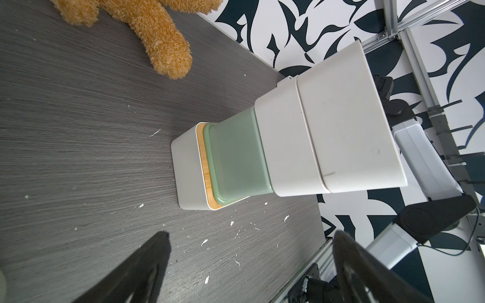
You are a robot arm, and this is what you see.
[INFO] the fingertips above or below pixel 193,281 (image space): above
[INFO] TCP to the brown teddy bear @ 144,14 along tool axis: 26.6 centimeters
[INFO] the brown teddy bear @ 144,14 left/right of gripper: left
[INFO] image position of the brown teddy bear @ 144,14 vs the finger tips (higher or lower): higher
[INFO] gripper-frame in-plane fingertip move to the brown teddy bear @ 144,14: left by 16.4 centimeters; up by 14.1 centimeters
